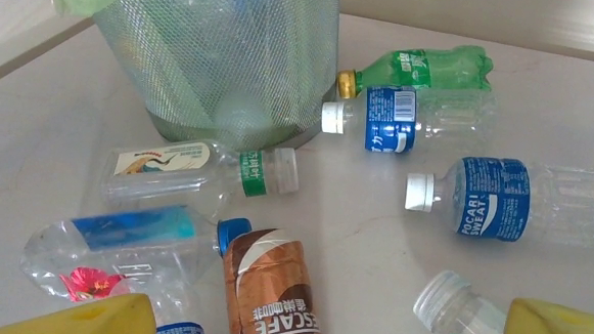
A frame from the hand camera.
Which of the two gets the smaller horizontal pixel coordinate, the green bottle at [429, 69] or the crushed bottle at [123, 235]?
The crushed bottle.
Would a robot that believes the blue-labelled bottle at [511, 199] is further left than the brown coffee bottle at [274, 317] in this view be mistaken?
Yes.
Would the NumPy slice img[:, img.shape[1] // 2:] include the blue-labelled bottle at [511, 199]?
Yes.
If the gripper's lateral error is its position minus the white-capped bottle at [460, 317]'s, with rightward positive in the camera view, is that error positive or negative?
Negative.
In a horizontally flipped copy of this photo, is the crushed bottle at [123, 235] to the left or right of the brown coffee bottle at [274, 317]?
Right.
